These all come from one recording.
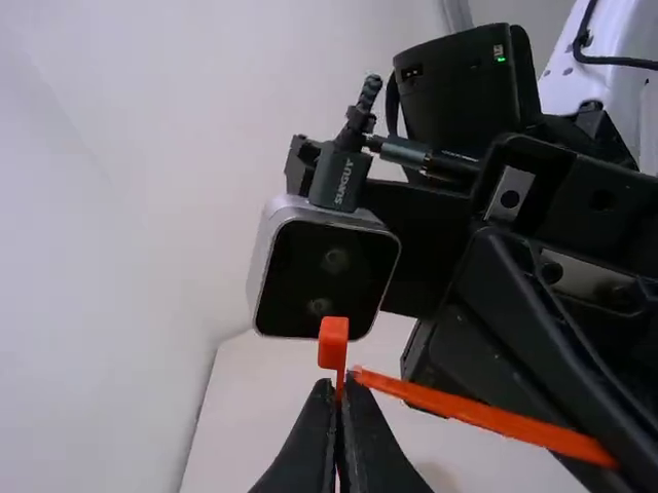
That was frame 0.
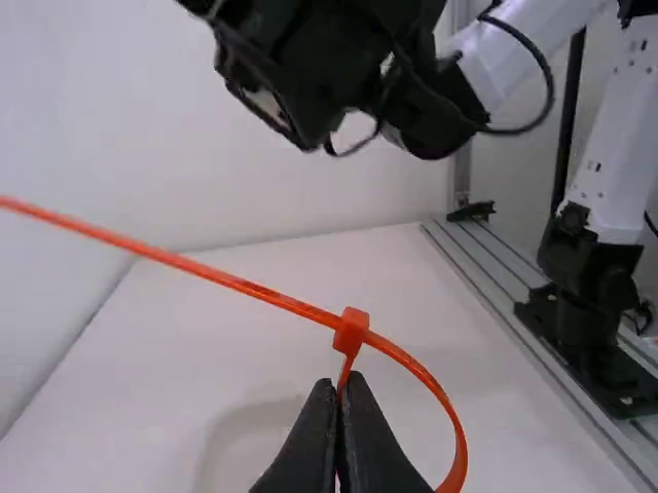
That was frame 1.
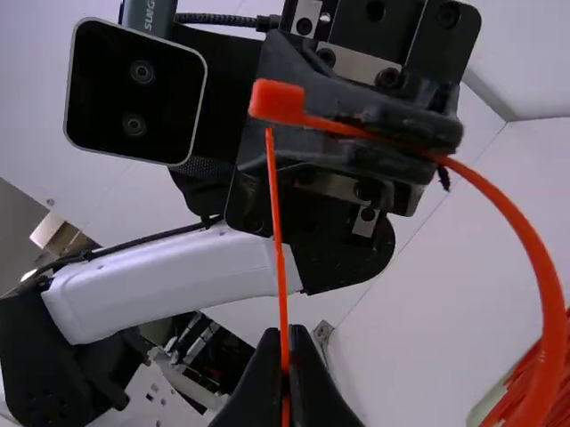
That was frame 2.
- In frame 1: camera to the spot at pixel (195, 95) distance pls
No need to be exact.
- Roughly 815 mm from the viewpoint.
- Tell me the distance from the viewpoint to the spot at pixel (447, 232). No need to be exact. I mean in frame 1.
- About 826 mm.
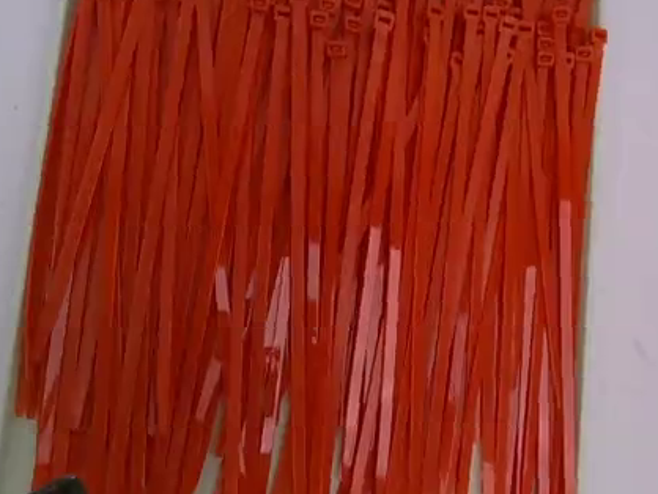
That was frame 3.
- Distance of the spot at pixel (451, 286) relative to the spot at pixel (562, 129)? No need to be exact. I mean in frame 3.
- 102 mm or so.
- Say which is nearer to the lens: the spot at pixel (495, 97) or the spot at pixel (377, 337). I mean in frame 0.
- That's the spot at pixel (495, 97).
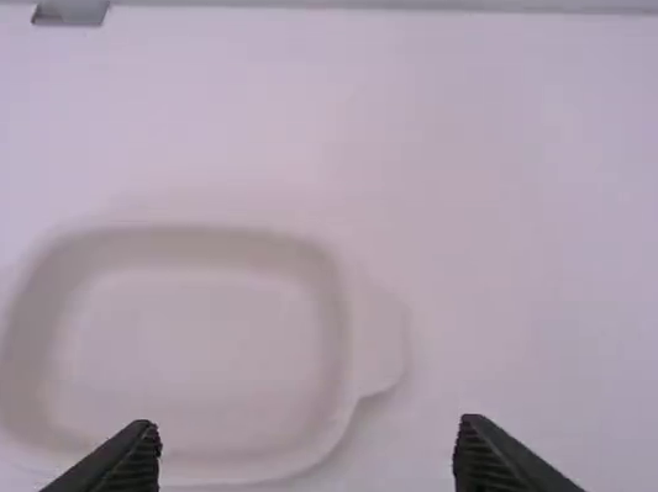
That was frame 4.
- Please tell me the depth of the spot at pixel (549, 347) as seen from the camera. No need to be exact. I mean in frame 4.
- I'd say 293 mm.
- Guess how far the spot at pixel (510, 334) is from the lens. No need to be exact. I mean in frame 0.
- Maybe 100 mm.
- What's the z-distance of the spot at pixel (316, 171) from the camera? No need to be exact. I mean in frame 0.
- The spot at pixel (316, 171) sits about 124 mm away.
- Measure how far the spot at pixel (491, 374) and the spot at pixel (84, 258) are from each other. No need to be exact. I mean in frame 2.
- It's about 480 mm.
